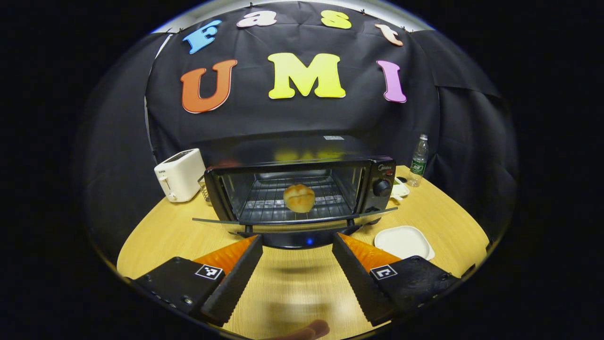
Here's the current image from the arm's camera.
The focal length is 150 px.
Operator: Depth estimate for the spot at pixel [399, 189], please. I need it in cm. Leave out the unit.
Robot: 40
Operator: Where along the depth axis is the spot at pixel [205, 155], counting from the camera? I need it in cm. Leave out the unit.
Robot: 57
Operator: Which of the spot at pixel [276, 77] or the spot at pixel [377, 203] is the shorter distance from the camera?
Robot: spot at pixel [377, 203]
Operator: From the camera's viewpoint, is the spot at pixel [215, 242] closer in than the spot at pixel [405, 129]?
Robot: Yes.
Operator: How far does the camera sit from the spot at pixel [193, 83]? I need it in cm. Leave out the unit.
Robot: 42
